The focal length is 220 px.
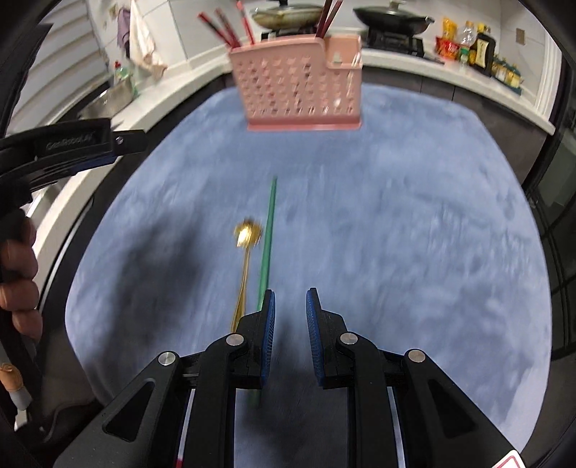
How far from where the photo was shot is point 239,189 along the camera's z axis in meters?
0.26

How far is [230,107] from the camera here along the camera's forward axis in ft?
1.36

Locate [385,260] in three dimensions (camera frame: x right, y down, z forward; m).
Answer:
(0.088, 0.017, 0.190)

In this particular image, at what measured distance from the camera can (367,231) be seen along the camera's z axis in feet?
0.69

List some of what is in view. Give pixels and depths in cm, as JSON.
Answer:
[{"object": "gold spoon", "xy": [245, 259], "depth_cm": 21.3}, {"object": "pink utensil holder", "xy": [299, 86], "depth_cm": 25.6}, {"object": "blue-covered table", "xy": [414, 234], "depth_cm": 19.9}, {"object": "green chopstick", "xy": [267, 244], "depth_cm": 21.5}]

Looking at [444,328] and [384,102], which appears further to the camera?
[384,102]

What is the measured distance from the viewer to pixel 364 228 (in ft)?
0.69

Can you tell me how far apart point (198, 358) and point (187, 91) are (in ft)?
2.25

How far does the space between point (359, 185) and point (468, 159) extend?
0.21 metres

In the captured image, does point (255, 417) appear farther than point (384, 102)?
No

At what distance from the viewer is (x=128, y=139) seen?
11.5cm

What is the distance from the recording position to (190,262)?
22.0 centimetres

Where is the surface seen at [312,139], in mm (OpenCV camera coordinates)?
(33, -149, 301)

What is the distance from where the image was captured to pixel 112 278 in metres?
0.23

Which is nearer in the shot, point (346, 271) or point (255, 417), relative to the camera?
point (255, 417)

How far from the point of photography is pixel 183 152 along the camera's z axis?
1.129 feet

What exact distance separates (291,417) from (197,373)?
0.12 metres

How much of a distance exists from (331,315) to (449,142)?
0.36m
